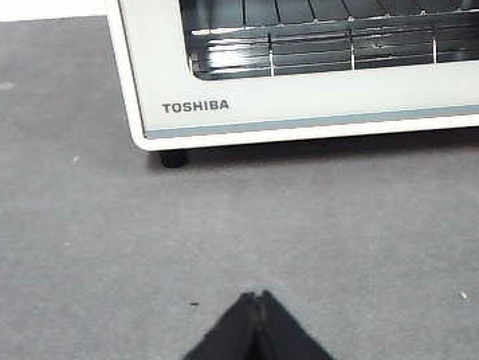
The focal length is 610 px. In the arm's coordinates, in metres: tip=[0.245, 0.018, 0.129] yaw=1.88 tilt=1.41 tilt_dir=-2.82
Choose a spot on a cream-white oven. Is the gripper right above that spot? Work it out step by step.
Cream-white oven: pixel (379, 116)
Spot straight below the gripper: below the image
Gap right in the image: about 0.073 m
Gap up in the image: about 0.271 m
Image right, in the arm's axes = (cos(yaw), sin(yaw)) = (cos(1.88), sin(1.88)) = (-0.304, 0.953)
Image up, in the arm's axes = (-sin(yaw), cos(yaw)) = (-0.953, -0.304)
Move = gap right * image right + gap up * image up = 0.073 * (-0.304, 0.953) + 0.271 * (-0.953, -0.304) = (-0.280, -0.013) m
Target = tip + move = (0.245, 0.018) + (-0.280, -0.013) = (-0.035, 0.005) m
Length of the move = sqrt((-0.280)^2 + (-0.013)^2) = 0.280 m
Lined up (within 0.02 m)? 0.280 >= 0.02, so no
